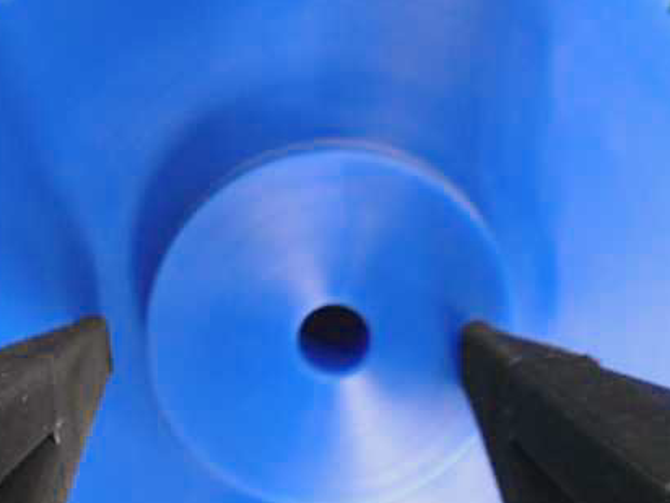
> Estimate the camera's range to point [420, 243]. (Unit: cm) Number only.
16.9
> how far away is point [129, 383] from the camera in this shot
(Unit: cm) Number only.
18.1
> Depth-wise, which is further back, point [623, 497] or point [334, 323]?
point [334, 323]
> From the camera's point of view, which is nearer: point [88, 178] or point [646, 492]?
point [646, 492]
> depth from camera for point [230, 127]
(Unit: cm) Number only.
17.3
